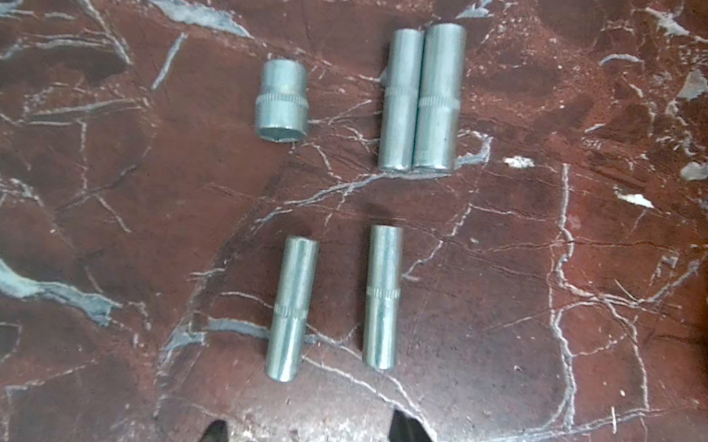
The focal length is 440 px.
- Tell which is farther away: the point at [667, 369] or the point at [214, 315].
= point at [667, 369]
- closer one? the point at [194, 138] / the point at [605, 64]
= point at [194, 138]
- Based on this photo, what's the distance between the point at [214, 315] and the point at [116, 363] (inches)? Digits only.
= 1.5
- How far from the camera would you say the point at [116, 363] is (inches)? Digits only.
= 5.8
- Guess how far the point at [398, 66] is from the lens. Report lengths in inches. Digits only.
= 6.0
